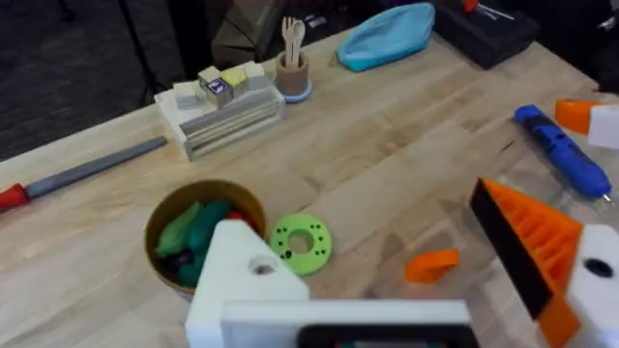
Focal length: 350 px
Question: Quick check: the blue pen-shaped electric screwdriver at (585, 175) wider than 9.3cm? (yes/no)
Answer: No

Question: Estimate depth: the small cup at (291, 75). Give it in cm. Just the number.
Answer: 61.4

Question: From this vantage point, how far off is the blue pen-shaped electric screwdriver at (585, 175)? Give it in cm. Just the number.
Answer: 58.3

